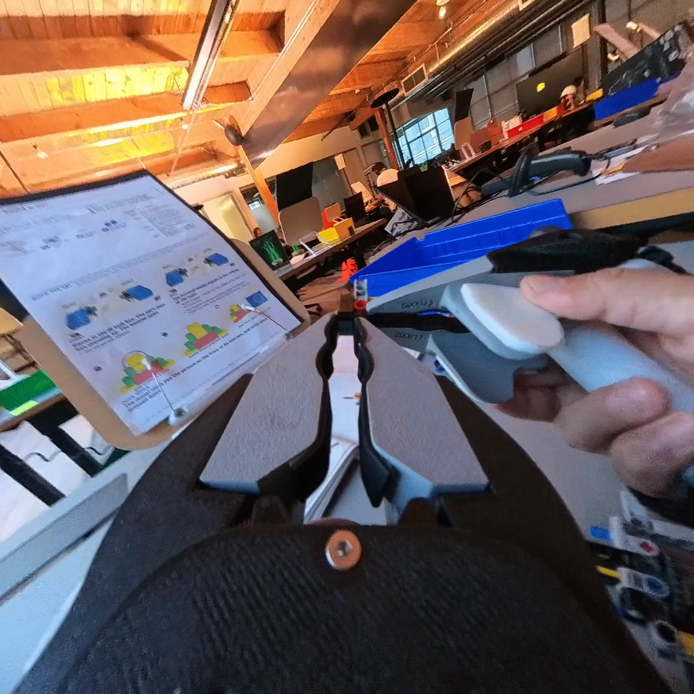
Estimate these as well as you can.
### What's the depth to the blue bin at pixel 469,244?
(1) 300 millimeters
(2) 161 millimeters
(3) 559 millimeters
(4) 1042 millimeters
3

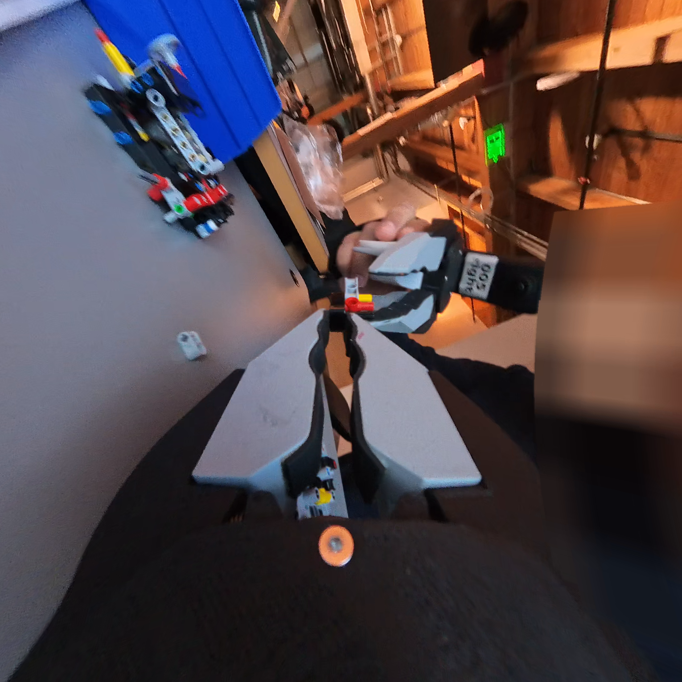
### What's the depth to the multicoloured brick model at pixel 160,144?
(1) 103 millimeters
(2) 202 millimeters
2

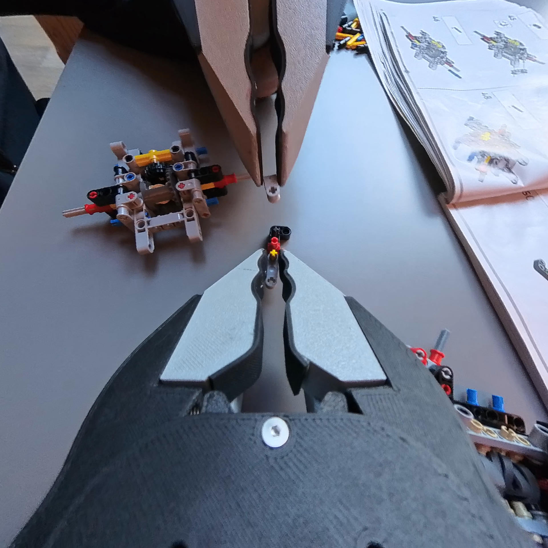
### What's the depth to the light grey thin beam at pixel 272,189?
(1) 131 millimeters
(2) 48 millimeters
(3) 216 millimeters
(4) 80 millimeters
1

